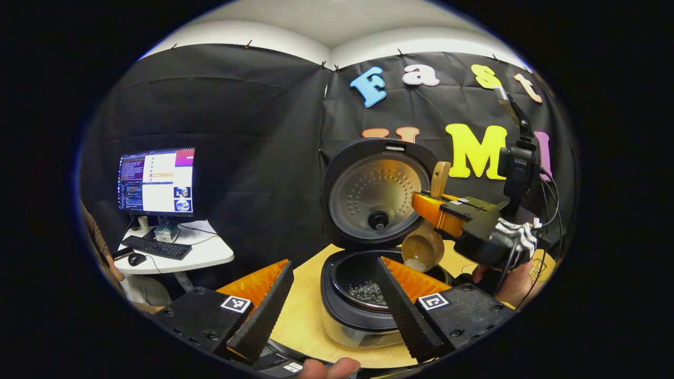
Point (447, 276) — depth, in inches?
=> It's roughly 7in from the lens.
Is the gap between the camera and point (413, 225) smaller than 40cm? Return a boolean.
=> True
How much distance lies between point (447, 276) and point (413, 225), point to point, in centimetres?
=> Estimated: 14cm.
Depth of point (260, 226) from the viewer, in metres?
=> Maybe 0.84m.
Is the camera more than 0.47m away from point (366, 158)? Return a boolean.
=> False
